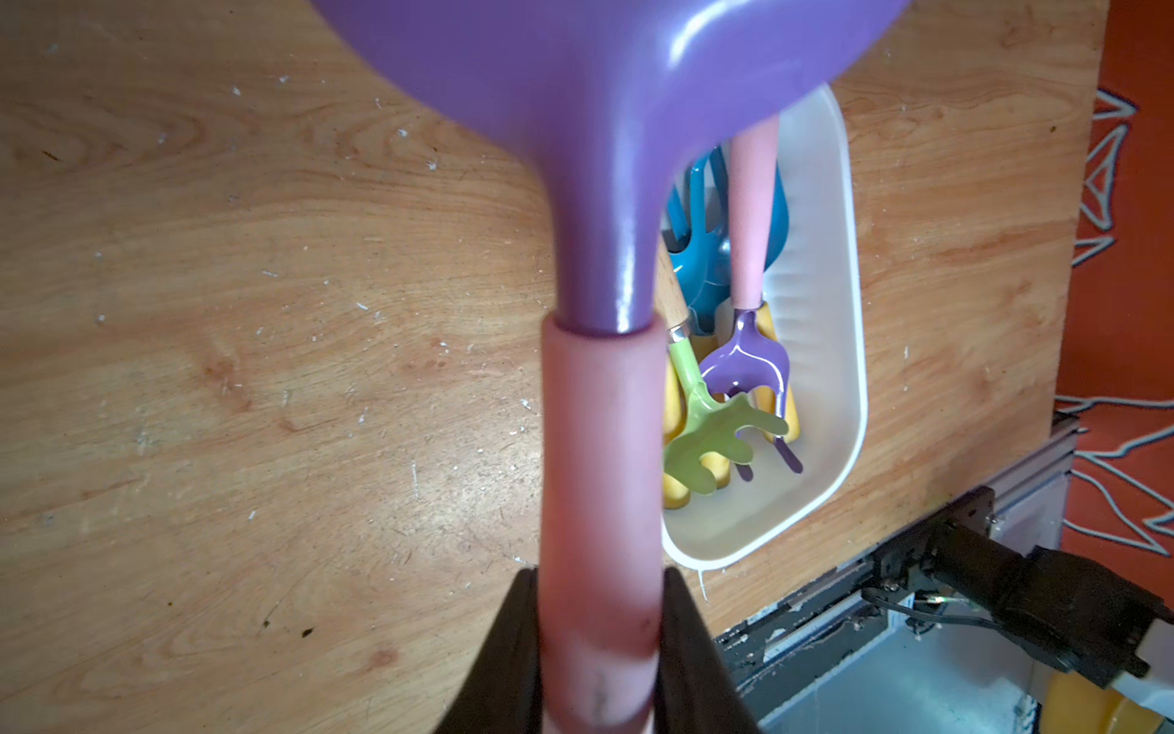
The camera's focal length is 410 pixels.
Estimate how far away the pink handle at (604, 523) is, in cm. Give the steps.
True size ≈ 1.9 cm
Endpoints: (541, 523), (659, 524)
Size in the image = √((659 - 541)² + (524 - 523)²) = 118 px
Distance from the camera = focal length × true size / size in the image = 410 × 1.9 / 118 = 6.6 cm
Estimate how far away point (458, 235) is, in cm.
21.6
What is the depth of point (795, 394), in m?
0.307
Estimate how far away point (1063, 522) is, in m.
0.594
